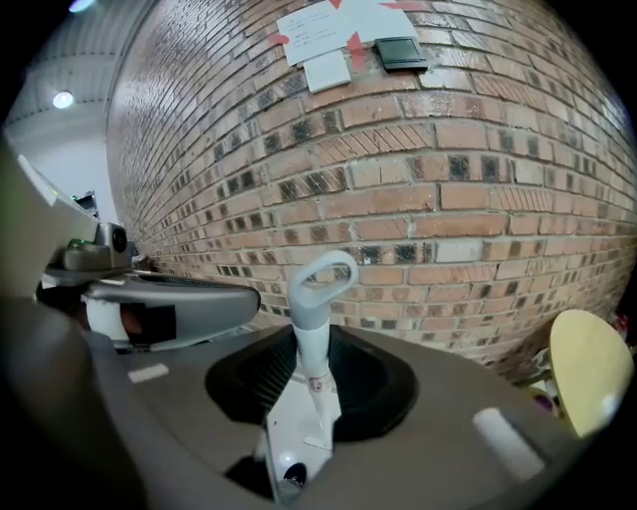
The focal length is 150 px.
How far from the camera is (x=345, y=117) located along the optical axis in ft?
0.78

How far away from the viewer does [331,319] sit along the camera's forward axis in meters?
0.49

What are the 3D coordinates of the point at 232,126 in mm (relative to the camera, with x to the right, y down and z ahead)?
(-241, -356, 314)

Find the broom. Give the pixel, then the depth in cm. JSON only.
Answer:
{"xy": [311, 338], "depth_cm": 8.7}

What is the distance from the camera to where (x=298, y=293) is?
80 millimetres

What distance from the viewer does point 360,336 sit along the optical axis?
0.264 ft

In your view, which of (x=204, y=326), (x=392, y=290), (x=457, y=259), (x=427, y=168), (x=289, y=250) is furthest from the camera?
(x=289, y=250)

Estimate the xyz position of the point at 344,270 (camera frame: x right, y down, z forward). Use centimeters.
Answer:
(7.1, 4.7, 39.2)

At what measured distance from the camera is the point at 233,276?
1.933 feet

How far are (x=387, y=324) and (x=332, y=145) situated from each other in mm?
504

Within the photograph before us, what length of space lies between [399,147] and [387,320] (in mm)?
449

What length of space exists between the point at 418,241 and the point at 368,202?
5.52 inches

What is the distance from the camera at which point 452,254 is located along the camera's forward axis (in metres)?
0.28

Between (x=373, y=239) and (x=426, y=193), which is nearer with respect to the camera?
(x=426, y=193)

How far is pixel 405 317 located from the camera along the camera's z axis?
0.39 metres

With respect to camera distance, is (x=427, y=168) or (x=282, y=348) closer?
(x=282, y=348)

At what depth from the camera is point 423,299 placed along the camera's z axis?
0.35 metres
